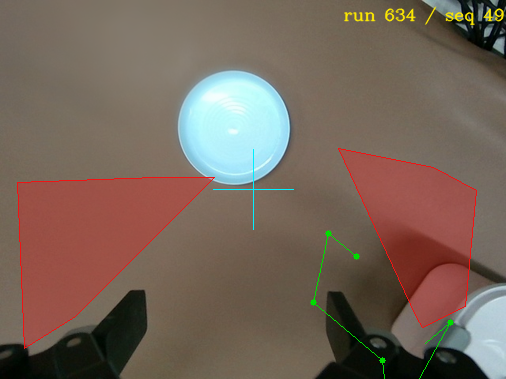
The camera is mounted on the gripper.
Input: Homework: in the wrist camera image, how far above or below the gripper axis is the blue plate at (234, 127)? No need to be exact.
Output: up by 14 centimeters
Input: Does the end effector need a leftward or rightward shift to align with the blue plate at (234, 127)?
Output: left
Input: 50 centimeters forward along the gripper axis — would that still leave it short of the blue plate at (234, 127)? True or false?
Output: false
